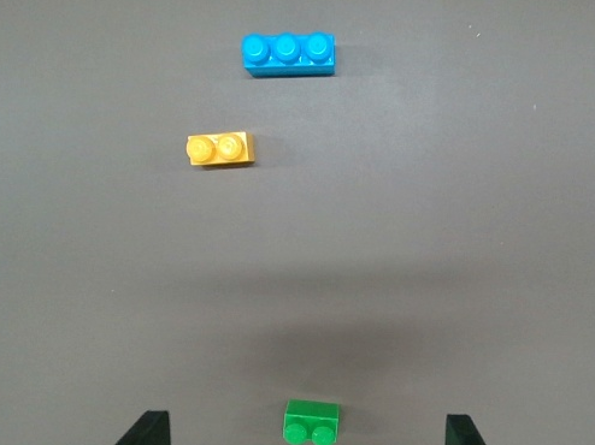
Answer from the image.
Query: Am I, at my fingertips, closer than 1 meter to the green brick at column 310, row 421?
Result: Yes.
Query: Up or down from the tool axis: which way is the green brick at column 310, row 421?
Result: Down.
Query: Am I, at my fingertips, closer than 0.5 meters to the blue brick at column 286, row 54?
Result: Yes.
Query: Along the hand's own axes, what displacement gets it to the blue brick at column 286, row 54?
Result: Left by 0.045 meters, then up by 0.230 meters, then forward by 0.329 meters.
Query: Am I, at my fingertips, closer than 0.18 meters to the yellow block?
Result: No.
